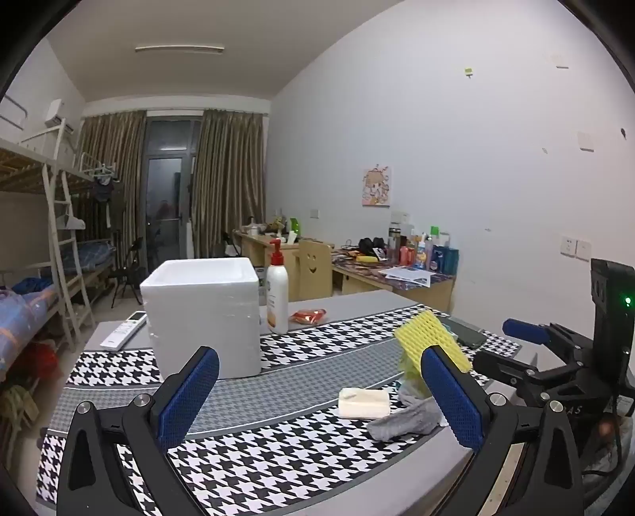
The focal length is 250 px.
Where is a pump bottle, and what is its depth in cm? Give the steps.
Position in the image: (277, 289)
Edge pixels: (276, 237), (278, 333)
Apparent size = √((278 − 276)² + (333 − 237)²) = 96 px
Real size ≈ 20.3 cm
Depth = focal length × real size / apparent size = 250 × 20.3 / 96 = 52.9 cm
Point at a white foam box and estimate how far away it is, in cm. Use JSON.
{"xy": [202, 317], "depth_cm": 30.9}
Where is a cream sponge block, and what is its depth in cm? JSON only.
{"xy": [364, 402], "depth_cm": 30.3}
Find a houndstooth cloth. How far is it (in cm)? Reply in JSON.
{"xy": [277, 448], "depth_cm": 22.9}
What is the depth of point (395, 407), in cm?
30.6
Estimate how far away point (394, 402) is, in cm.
31.5
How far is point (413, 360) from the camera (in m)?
0.306
